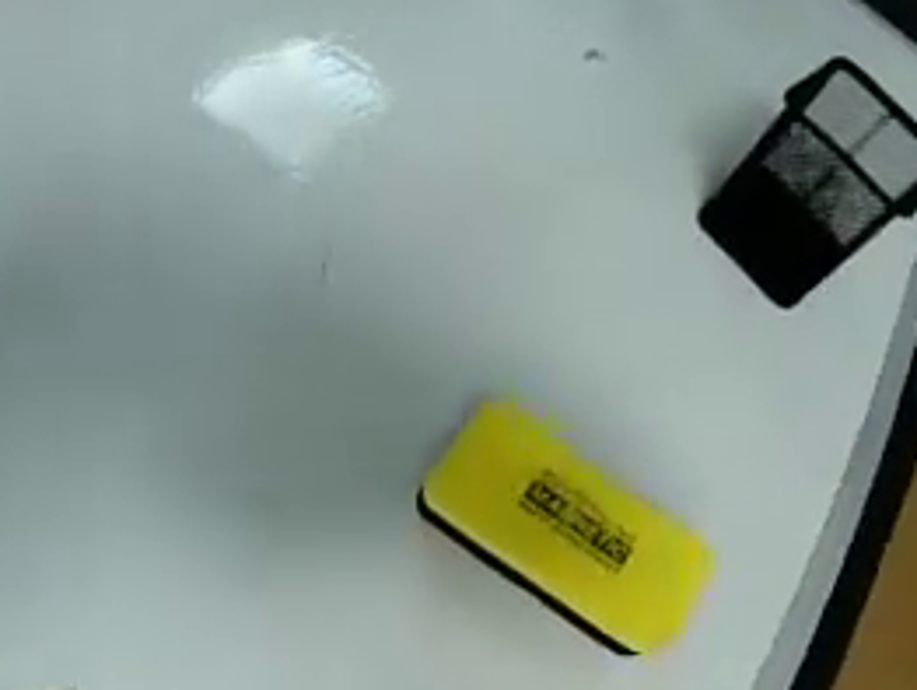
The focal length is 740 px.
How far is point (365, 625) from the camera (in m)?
0.259
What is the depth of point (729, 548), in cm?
30.9
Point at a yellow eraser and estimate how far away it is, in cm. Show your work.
Position in the image: (572, 534)
Opposite edges: (452, 447), (687, 619)
Size in pixels = √((687 − 452)² + (619 − 447)²) = 291 px
True size ≈ 10.9 cm
Depth = focal length × true size / size in pixels = 740 × 10.9 / 291 = 27.7 cm
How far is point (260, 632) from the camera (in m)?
0.248
